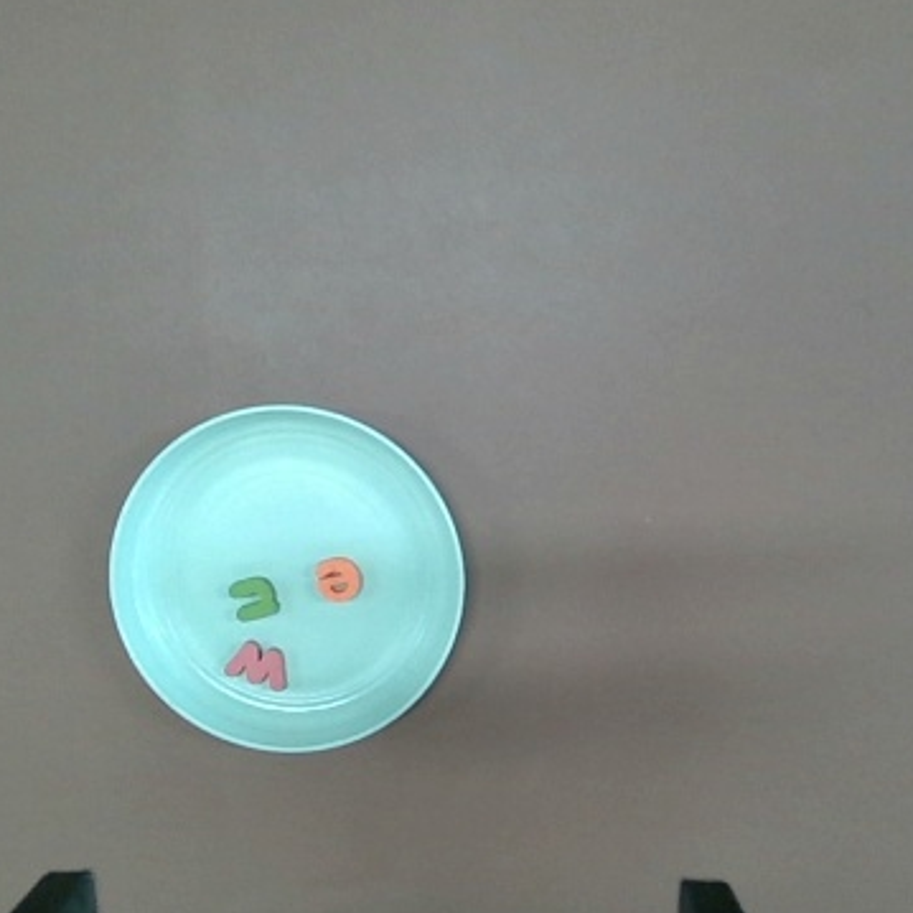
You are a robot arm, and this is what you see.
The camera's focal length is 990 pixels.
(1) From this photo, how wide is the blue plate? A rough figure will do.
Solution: My estimate is 20 cm.
